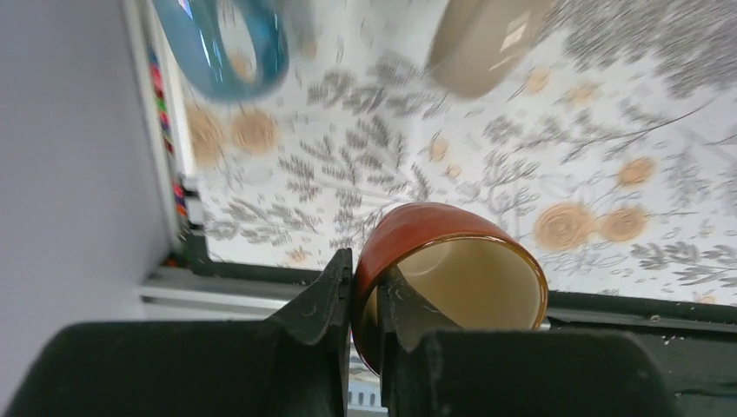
the spot at pixel (550, 36) depth value ... 208mm.
more distant: the spot at pixel (167, 189) or the spot at pixel (645, 18) ... The spot at pixel (167, 189).
depth of the spot at pixel (348, 279) ... 115mm.
depth reading for the spot at pixel (653, 208) ... 251mm.
measured depth of the spot at pixel (434, 224) ... 119mm.
true distance the spot at pixel (281, 181) to the spot at pixel (434, 224) ... 165mm.
